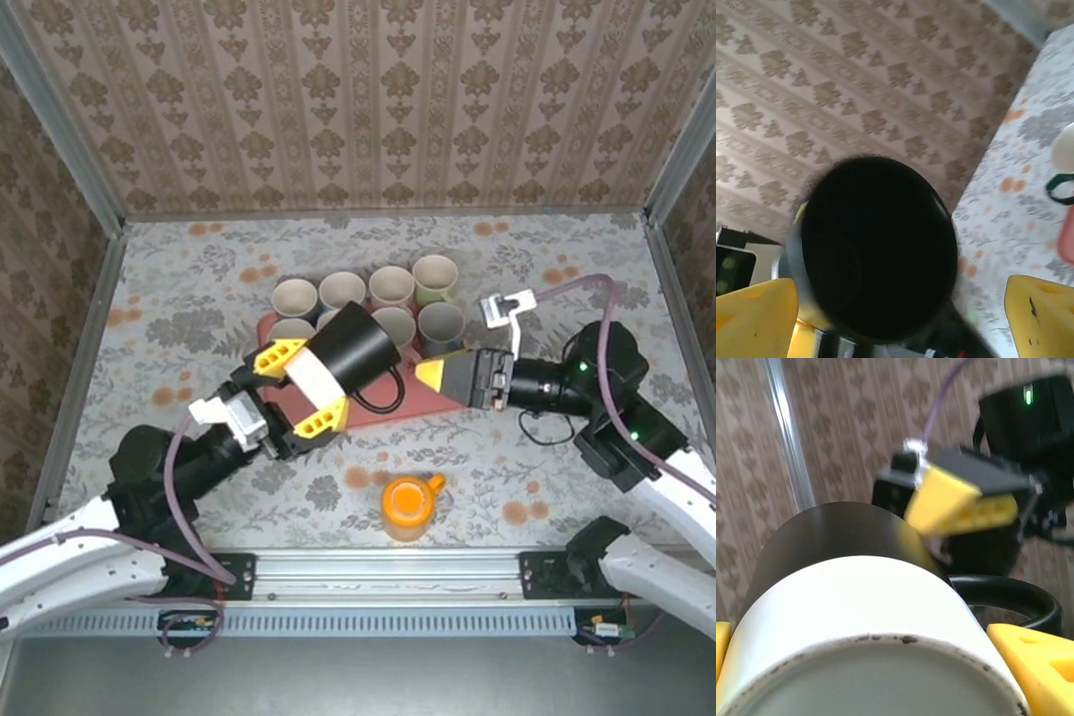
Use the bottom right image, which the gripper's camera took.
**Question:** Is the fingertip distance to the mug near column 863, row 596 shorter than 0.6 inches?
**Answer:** no

